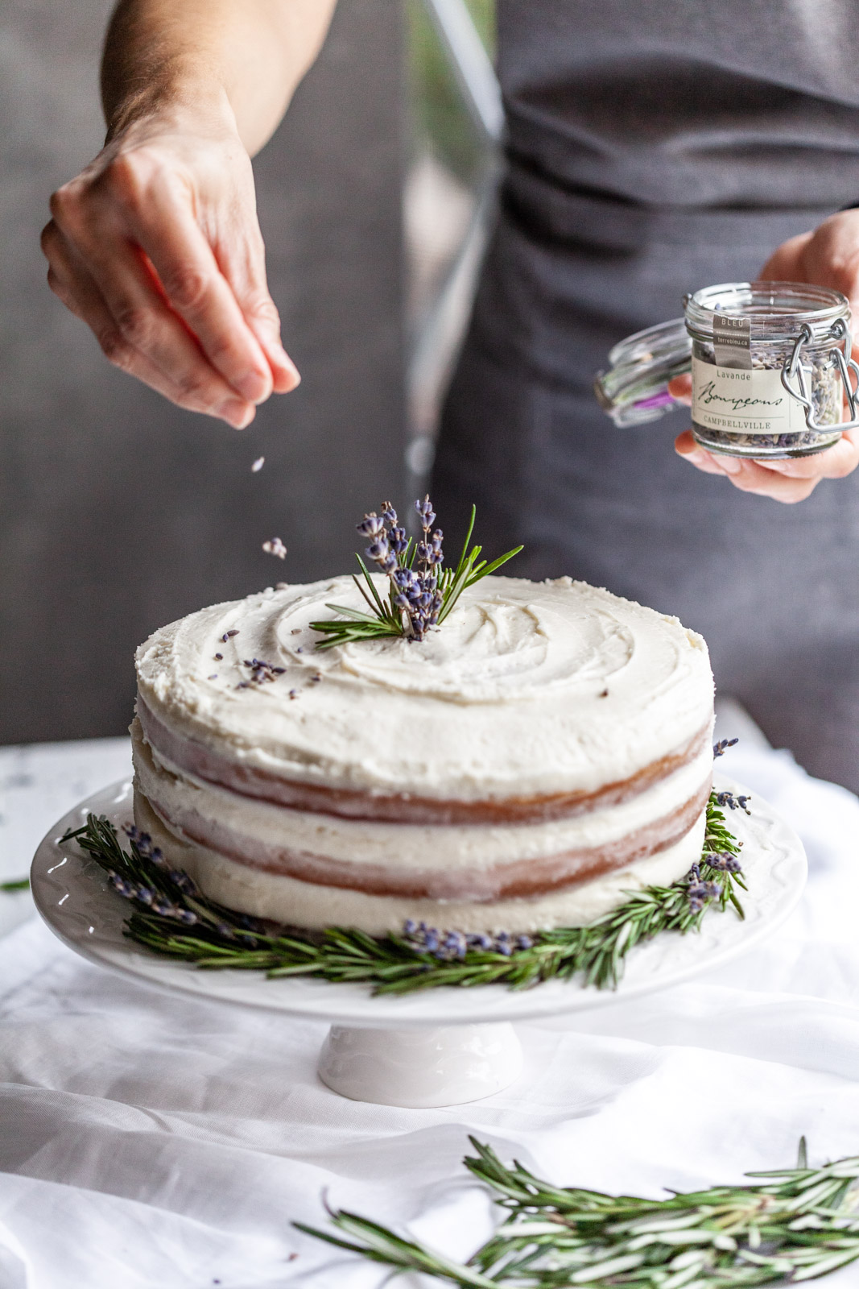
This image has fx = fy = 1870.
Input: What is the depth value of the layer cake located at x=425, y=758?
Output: 660 mm
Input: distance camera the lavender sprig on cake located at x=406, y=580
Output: 717 mm
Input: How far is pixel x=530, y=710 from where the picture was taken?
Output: 680 mm
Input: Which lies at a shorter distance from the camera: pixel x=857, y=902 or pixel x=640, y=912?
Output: pixel x=640, y=912
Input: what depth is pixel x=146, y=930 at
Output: 694 mm
